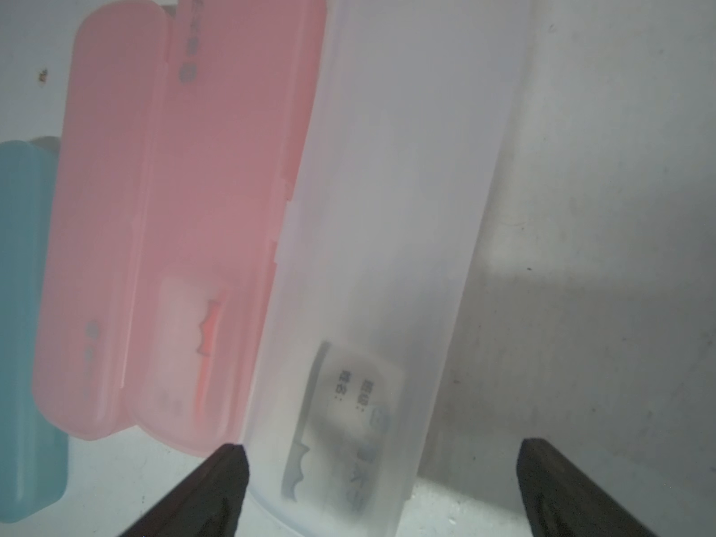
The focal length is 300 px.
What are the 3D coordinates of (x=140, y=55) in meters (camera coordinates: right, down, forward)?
(-0.121, -0.110, 0.168)

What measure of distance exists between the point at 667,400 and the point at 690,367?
1.2cm

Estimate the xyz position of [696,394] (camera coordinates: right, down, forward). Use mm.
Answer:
(107, 37, 95)

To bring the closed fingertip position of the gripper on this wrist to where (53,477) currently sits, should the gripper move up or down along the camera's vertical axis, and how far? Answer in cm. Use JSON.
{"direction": "down", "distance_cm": 6.0}

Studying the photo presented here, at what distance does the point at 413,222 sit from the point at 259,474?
119 millimetres

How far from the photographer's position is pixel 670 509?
94mm

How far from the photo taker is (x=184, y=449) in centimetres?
13.9

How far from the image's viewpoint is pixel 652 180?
0.102m

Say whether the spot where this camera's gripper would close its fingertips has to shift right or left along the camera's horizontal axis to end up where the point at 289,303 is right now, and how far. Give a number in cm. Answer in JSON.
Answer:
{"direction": "left", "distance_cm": 3.4}

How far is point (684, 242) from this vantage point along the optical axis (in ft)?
0.324

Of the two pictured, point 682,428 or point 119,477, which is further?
point 119,477

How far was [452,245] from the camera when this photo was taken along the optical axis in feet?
0.387

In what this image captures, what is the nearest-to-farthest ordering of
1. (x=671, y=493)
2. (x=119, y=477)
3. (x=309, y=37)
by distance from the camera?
1. (x=671, y=493)
2. (x=309, y=37)
3. (x=119, y=477)

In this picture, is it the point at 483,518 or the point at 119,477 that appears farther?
the point at 119,477

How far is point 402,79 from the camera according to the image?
0.127 meters

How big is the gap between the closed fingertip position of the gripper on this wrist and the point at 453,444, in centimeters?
3.9

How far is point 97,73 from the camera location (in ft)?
0.583

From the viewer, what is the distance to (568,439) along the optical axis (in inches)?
4.06

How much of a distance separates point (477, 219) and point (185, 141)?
14.6 cm

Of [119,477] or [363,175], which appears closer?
[363,175]

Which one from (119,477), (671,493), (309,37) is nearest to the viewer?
(671,493)

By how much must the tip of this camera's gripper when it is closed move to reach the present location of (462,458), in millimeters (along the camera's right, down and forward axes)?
(35, 13, 19)

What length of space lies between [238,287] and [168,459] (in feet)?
0.311

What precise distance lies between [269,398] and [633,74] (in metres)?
0.177

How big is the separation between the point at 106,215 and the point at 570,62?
231 millimetres

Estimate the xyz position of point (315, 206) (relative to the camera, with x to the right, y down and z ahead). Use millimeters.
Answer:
(-18, -25, 133)

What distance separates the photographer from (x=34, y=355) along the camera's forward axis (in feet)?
0.570
